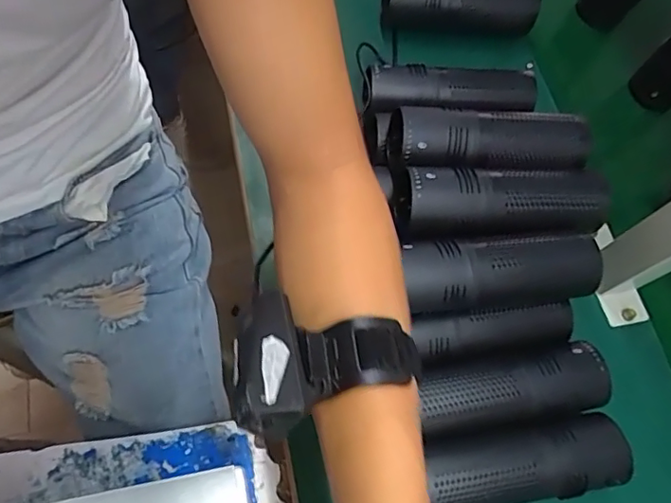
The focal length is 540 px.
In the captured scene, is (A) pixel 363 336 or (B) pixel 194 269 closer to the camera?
(A) pixel 363 336

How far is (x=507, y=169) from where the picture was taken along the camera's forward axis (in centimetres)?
44.7

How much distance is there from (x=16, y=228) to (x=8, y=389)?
2.749 ft

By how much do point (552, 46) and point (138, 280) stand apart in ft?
2.036

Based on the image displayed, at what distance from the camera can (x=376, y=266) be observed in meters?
0.298

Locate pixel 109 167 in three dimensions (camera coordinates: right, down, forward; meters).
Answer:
(-0.185, -0.069, 0.430)

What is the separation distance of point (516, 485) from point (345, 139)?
0.932 feet

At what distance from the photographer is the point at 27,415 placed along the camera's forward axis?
42.48 inches

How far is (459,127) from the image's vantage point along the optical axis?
0.456 metres

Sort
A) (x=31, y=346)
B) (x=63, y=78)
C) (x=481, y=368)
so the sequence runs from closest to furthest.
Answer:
(x=63, y=78) < (x=481, y=368) < (x=31, y=346)

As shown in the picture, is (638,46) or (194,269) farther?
(638,46)

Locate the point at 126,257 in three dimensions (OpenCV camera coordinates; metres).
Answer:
(-0.182, 0.005, 0.457)

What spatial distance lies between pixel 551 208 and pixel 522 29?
0.890 feet

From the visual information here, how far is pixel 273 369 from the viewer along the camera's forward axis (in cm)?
25.4

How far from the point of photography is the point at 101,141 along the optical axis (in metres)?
0.433

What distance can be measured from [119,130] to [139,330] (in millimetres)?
172

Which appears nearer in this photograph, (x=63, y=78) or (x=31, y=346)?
(x=63, y=78)

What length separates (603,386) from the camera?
0.432 metres

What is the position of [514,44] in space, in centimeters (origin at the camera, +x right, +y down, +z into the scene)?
(20.2, -23.7, 63.7)

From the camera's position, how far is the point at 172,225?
19.37 inches

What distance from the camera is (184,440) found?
442 mm

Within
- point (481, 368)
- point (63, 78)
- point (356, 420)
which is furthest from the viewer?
point (481, 368)

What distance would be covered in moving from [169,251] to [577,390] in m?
0.361
